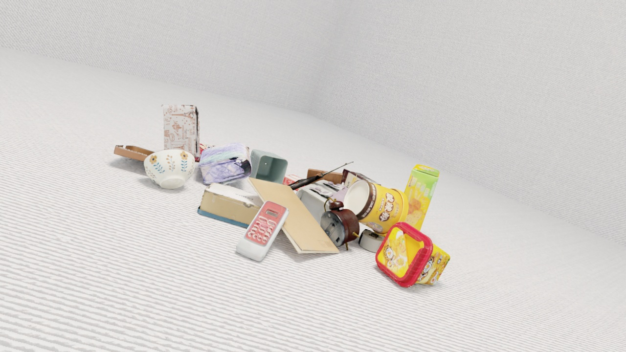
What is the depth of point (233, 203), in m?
0.955
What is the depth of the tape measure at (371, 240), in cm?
108.0
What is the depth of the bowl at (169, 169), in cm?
103.0
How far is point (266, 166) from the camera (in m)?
1.308
